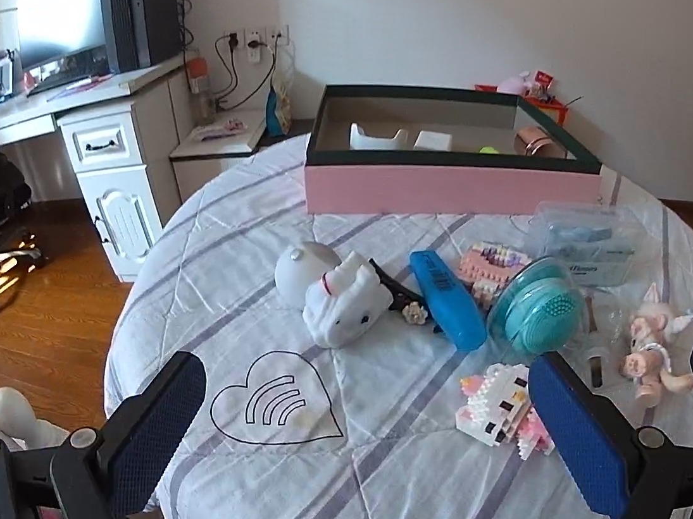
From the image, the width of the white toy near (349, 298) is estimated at two inches.
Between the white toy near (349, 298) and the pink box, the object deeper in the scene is the pink box.
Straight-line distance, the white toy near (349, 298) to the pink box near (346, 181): six inches.
